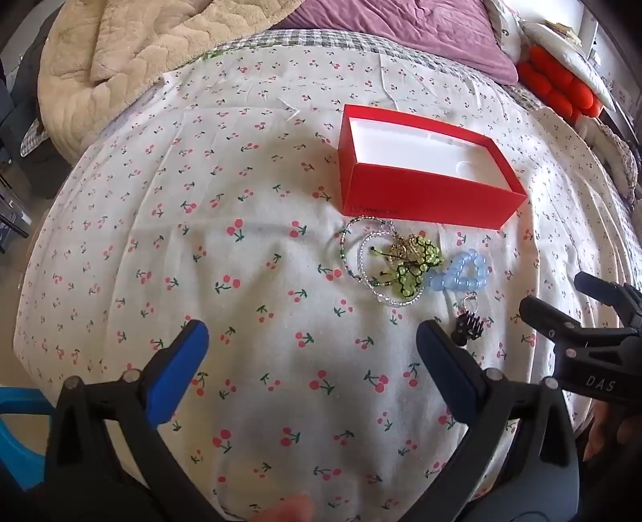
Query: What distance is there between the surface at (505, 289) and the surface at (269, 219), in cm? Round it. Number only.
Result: 23
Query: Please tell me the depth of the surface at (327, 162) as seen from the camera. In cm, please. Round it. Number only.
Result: 23
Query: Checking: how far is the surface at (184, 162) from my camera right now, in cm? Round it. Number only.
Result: 23
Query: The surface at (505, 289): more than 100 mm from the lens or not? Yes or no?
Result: Yes
